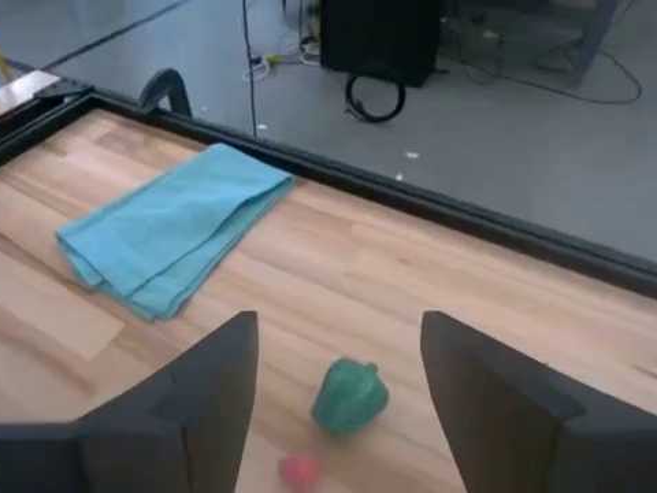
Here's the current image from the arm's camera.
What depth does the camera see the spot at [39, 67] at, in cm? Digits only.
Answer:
261.3
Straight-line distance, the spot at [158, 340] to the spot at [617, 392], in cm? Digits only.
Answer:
37.5
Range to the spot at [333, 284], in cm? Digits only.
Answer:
42.0
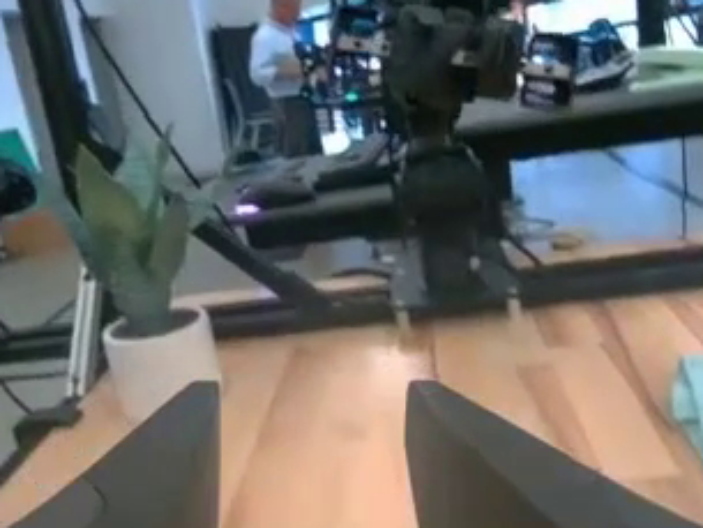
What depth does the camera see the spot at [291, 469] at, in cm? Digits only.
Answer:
52.3
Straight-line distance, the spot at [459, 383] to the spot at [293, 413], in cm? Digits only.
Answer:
13.7
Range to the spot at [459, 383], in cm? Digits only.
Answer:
62.0
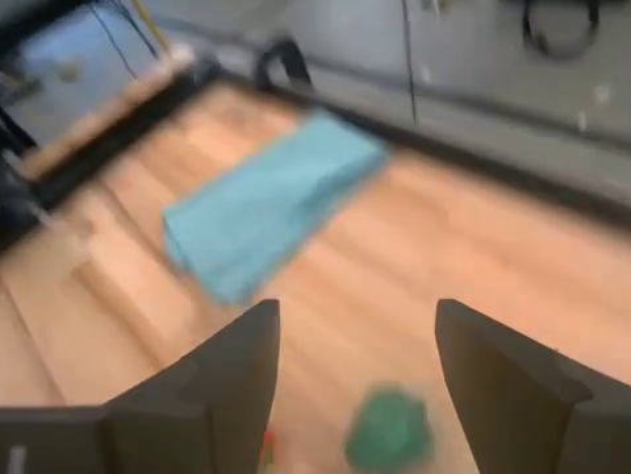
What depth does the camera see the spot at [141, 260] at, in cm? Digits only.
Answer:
45.7
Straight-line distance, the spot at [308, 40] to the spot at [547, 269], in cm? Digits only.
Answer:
257.8
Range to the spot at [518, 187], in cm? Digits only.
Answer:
36.9
